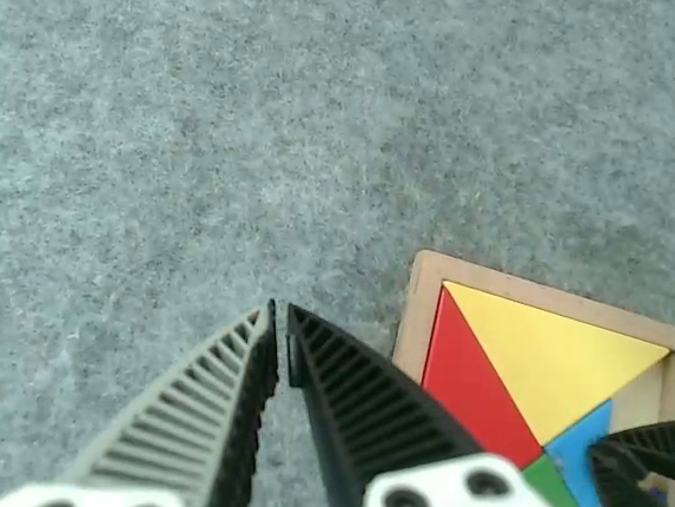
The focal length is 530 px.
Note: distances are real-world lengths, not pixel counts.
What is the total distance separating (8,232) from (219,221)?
73mm

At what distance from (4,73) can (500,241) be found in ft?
0.671

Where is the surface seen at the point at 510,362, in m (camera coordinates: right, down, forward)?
(0.063, 0.040, 0.195)

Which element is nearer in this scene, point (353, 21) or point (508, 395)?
point (508, 395)

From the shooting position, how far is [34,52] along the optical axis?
0.208 meters

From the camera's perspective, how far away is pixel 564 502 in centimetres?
18.6

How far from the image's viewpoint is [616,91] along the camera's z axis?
0.803 feet

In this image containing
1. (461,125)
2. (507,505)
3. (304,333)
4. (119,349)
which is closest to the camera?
(507,505)

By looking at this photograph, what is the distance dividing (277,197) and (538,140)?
117 millimetres

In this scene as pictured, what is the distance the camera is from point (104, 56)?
0.212 m

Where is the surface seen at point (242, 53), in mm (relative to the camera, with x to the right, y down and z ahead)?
(-40, -83, 221)

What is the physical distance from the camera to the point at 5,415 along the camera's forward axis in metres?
0.172

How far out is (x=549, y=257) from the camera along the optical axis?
0.216m

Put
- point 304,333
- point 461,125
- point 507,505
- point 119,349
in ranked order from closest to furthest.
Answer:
point 507,505, point 304,333, point 119,349, point 461,125

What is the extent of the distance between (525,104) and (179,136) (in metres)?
0.149

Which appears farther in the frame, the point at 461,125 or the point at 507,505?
the point at 461,125

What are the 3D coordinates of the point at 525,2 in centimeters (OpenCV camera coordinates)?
(8.8, -11.7, 25.1)

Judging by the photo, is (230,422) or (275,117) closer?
(230,422)

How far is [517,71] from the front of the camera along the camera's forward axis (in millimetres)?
239

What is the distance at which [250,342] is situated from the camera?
0.365 feet

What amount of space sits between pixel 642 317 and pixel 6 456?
231 mm

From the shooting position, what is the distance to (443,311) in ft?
0.644
